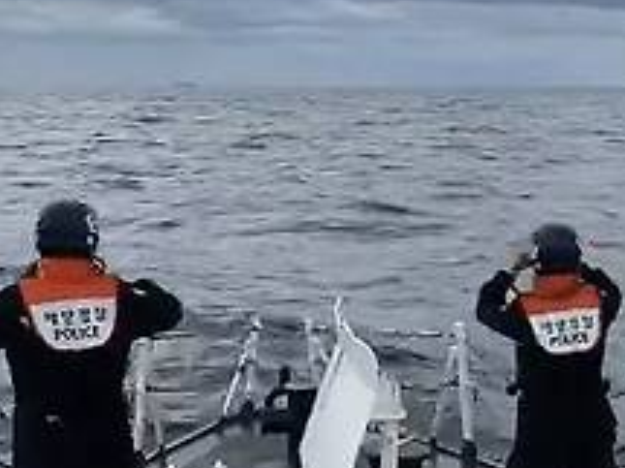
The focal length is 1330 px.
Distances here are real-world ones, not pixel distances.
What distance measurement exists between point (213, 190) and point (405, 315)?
129 feet

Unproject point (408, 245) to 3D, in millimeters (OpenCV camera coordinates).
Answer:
(3351, 394, 46521)

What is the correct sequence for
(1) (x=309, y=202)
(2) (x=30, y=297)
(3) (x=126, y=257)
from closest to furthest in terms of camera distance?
(2) (x=30, y=297), (3) (x=126, y=257), (1) (x=309, y=202)

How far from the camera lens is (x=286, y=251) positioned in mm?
45575

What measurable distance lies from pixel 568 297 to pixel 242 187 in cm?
6581

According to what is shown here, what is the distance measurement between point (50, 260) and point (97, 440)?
3.05 ft

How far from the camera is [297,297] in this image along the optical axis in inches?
1407

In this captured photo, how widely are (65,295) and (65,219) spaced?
1.27ft

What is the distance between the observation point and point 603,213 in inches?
2266

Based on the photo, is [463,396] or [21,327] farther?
[463,396]

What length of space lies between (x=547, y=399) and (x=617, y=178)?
7220 centimetres

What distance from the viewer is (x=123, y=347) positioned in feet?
21.8

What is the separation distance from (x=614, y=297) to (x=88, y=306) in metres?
3.01

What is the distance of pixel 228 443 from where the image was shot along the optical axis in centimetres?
1260

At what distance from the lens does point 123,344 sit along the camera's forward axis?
262 inches

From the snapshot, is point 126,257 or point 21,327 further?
point 126,257

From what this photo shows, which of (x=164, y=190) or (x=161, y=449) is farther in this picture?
(x=164, y=190)

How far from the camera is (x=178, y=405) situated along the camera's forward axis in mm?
22654

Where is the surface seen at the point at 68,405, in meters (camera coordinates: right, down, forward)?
(-1.19, 0.83, 6.62)

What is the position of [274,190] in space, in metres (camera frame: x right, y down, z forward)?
(-1.98, -2.32, 70.51)

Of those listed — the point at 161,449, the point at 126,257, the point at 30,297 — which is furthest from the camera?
the point at 126,257

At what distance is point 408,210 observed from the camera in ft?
191

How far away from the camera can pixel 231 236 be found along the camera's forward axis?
50.1 m
